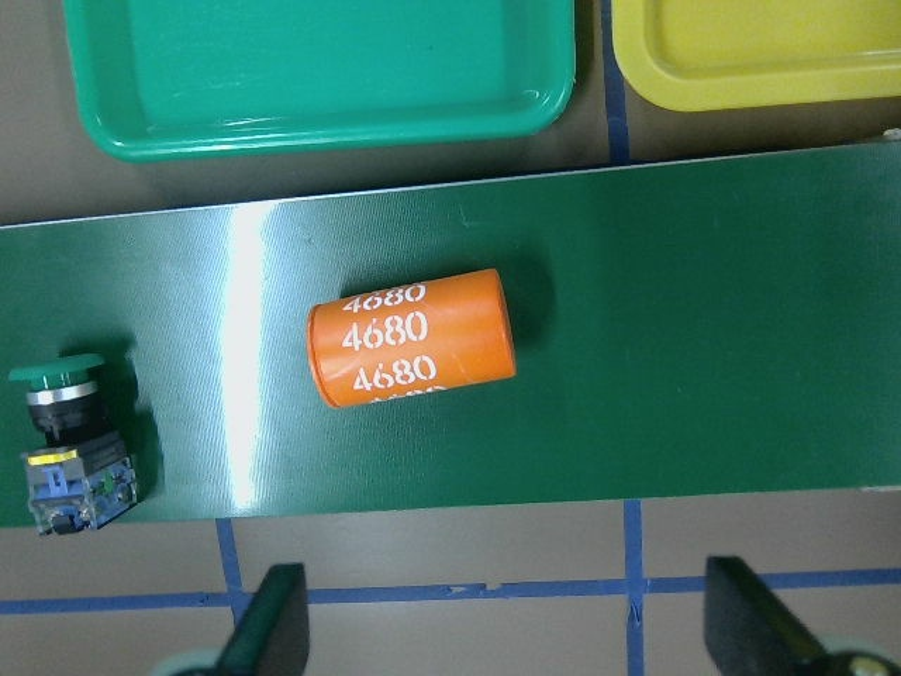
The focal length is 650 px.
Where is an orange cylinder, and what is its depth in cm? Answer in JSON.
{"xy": [427, 337], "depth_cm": 25.4}
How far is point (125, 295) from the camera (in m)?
0.31
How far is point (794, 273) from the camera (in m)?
0.28
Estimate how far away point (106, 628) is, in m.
0.42
